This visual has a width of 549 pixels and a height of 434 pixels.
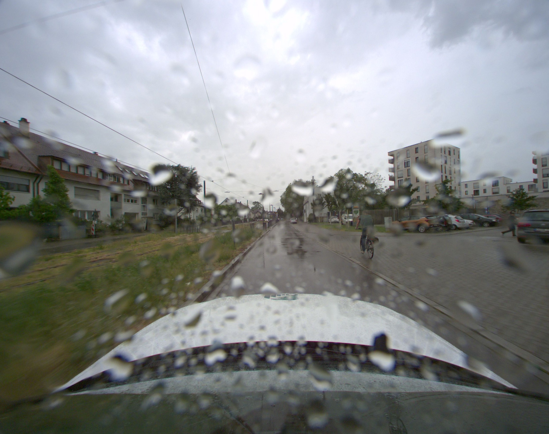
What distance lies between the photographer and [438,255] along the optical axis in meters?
7.12

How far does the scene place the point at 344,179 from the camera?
77.6 m

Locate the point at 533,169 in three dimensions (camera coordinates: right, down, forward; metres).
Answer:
(75.23, -13.53, 60.59)

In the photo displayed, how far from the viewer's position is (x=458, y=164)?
63.9 metres

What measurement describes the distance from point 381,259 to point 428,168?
6585 centimetres

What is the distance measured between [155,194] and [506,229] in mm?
46548

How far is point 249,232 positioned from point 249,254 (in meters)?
7.15

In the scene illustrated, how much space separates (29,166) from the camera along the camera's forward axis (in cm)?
2023

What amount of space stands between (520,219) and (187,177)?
137 ft

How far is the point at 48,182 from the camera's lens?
62.6ft

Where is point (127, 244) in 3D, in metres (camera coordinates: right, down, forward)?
(-10.35, 1.93, 14.10)

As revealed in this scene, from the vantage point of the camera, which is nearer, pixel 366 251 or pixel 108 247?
pixel 366 251

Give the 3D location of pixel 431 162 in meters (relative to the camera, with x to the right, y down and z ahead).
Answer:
(42.87, -14.68, 57.38)

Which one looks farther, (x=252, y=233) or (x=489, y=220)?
(x=489, y=220)

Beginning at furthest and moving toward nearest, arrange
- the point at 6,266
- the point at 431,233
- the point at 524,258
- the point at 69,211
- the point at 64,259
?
the point at 69,211
the point at 431,233
the point at 64,259
the point at 6,266
the point at 524,258

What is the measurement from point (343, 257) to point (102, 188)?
1345 inches

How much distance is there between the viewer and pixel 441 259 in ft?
21.9

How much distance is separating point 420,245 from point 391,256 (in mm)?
3301

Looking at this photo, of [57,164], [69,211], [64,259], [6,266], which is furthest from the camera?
[57,164]

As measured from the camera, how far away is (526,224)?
964 centimetres

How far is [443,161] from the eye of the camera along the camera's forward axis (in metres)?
58.3

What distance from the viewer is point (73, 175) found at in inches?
960

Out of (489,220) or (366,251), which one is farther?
(489,220)
